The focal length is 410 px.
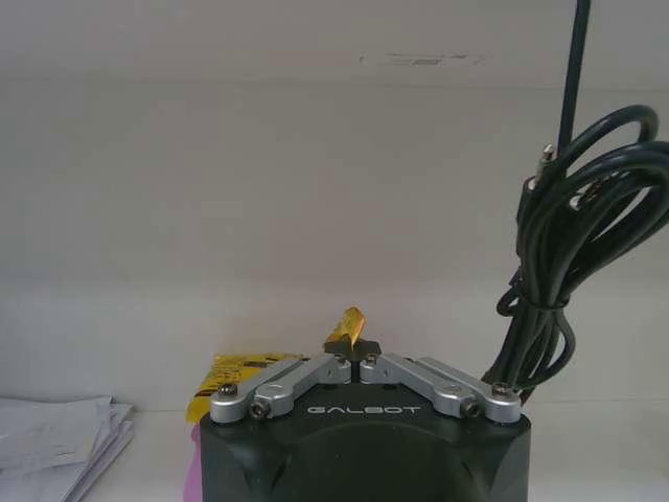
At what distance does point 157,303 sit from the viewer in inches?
17.61

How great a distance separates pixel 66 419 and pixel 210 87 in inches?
14.60

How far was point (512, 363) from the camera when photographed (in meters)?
0.172

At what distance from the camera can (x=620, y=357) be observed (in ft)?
1.565

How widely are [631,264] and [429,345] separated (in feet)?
0.802

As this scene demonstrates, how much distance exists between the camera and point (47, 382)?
45.3 cm

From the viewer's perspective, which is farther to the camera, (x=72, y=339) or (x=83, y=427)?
(x=72, y=339)

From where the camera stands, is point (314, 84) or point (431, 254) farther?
point (431, 254)

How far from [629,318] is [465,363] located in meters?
0.201

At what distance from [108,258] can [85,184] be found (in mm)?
80

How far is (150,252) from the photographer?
436mm

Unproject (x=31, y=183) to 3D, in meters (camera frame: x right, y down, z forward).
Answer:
(-0.305, -0.073, 0.416)

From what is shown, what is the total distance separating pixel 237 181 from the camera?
0.427 metres

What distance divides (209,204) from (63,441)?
0.872ft

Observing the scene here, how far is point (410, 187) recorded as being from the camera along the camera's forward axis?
436 millimetres

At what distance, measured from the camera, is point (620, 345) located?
18.69 inches

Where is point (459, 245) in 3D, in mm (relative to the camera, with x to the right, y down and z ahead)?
(143, -10, 449)

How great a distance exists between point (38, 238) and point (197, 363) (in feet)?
0.698

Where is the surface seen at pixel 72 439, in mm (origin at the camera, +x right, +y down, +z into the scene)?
(-245, 177, 387)

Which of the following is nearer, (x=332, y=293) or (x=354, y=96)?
(x=354, y=96)

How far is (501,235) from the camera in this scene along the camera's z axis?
0.440 metres
